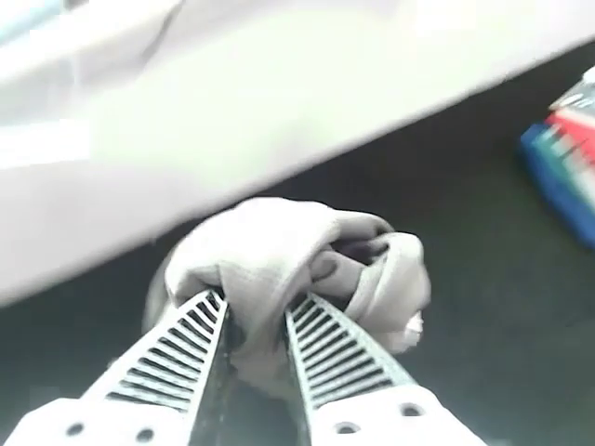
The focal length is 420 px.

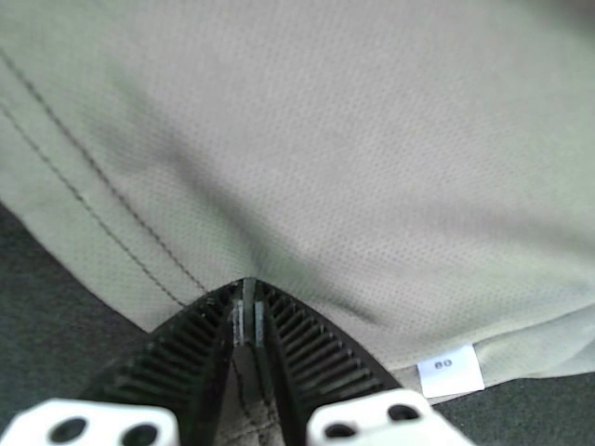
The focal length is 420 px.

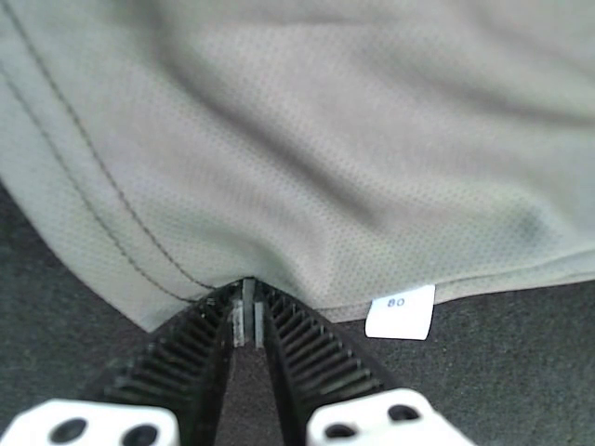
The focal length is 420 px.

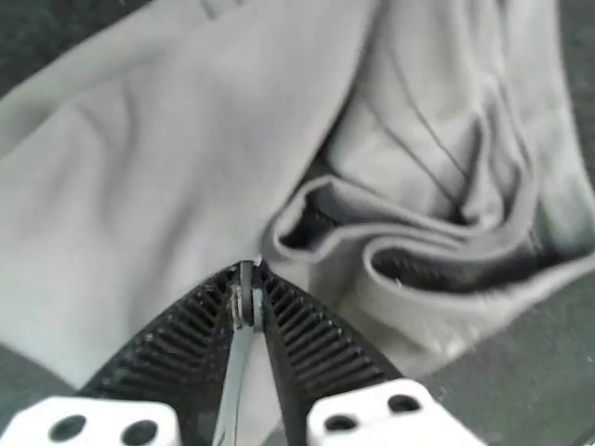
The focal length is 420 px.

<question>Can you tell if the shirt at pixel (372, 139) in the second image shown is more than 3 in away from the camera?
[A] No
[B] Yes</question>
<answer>B</answer>
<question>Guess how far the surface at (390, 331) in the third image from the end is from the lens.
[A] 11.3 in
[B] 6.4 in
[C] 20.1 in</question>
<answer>B</answer>
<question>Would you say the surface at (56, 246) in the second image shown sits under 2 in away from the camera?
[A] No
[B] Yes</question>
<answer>A</answer>
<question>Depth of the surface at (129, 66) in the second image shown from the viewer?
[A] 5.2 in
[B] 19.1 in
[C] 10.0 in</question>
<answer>A</answer>
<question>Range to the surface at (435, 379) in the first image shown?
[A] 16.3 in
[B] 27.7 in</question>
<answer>A</answer>
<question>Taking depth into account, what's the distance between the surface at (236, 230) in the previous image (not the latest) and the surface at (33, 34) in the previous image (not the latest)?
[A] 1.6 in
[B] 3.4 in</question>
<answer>B</answer>
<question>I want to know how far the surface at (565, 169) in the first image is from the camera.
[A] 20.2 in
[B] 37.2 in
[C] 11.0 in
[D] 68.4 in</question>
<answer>A</answer>
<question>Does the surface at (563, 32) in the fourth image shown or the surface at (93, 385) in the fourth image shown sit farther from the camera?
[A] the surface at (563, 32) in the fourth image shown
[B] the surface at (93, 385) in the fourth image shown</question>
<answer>A</answer>
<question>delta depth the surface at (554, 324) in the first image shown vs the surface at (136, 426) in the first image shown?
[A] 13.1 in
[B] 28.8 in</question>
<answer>A</answer>
